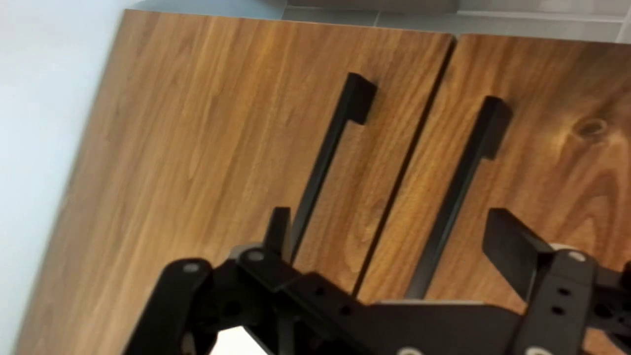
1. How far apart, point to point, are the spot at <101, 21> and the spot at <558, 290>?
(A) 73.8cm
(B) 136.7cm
A
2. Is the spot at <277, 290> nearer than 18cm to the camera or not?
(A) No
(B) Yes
B
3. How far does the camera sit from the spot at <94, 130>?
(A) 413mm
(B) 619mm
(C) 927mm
B
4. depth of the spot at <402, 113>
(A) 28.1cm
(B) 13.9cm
A
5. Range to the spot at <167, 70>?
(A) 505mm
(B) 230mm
A
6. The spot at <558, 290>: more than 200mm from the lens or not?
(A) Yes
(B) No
B
